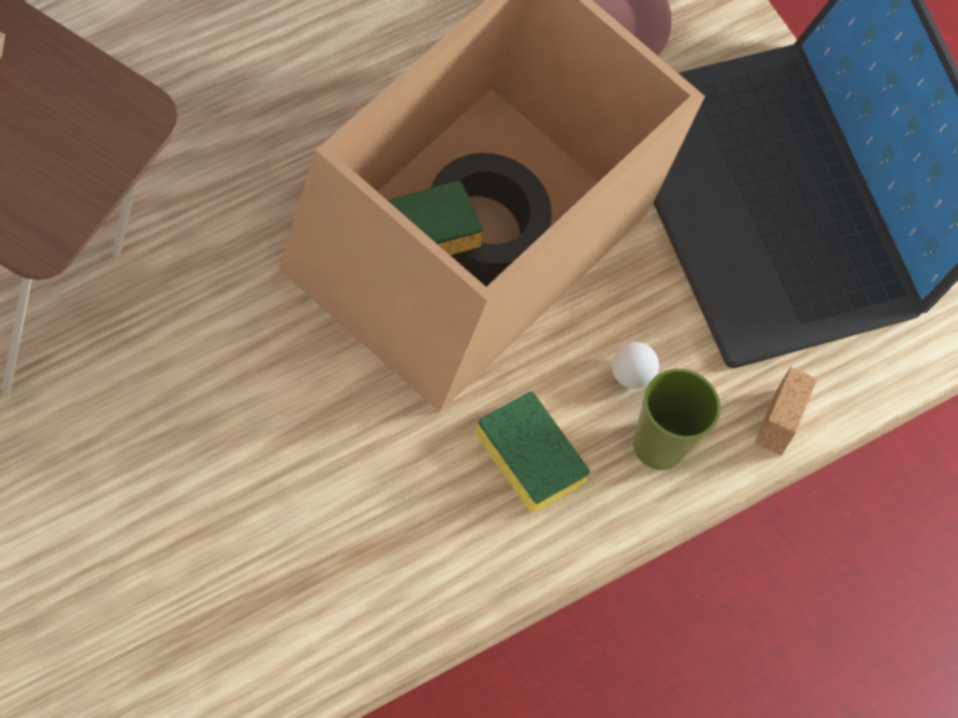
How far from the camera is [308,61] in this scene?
3509 millimetres

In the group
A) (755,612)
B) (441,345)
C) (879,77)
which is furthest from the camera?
(755,612)

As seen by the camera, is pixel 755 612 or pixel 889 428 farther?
pixel 755 612

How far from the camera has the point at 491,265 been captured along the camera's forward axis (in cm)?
339.5

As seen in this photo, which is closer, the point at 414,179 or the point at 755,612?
the point at 414,179

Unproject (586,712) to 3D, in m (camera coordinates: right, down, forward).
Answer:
(0.114, 0.376, 3.962)

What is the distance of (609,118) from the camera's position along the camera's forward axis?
3424mm

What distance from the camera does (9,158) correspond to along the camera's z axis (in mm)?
3098

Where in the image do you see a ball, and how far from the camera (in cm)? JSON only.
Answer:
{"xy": [635, 365], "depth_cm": 338.4}

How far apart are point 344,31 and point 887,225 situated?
1.792ft

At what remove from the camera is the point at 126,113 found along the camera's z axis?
10.299ft

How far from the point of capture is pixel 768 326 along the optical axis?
346.2cm

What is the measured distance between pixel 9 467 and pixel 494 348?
44.9cm

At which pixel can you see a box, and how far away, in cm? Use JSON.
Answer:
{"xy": [785, 411], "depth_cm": 338.2}

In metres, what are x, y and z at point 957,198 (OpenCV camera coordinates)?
(0.440, -0.147, 3.429)

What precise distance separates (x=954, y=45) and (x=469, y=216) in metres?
1.25

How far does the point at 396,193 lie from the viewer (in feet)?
11.35

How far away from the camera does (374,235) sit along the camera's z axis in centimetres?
323.7

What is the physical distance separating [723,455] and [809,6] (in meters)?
1.15
